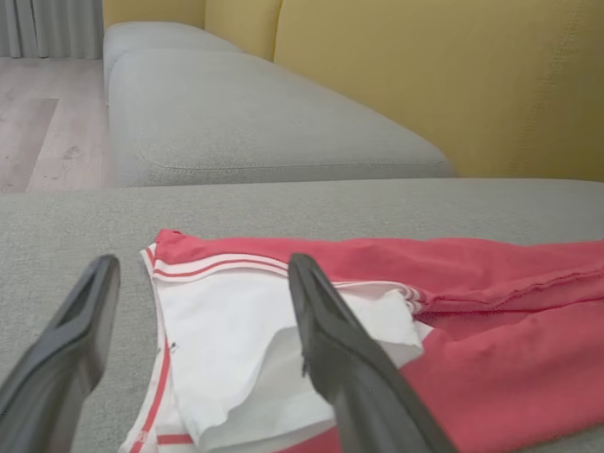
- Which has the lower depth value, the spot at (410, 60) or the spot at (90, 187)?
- the spot at (410, 60)
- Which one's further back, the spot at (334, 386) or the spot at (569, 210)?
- the spot at (569, 210)
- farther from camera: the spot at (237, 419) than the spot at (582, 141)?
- no
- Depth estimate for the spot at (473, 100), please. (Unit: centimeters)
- 80.9 centimeters
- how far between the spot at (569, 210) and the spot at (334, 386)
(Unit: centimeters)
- 51.4 centimeters
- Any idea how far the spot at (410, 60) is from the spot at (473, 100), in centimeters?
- 19.8 centimeters
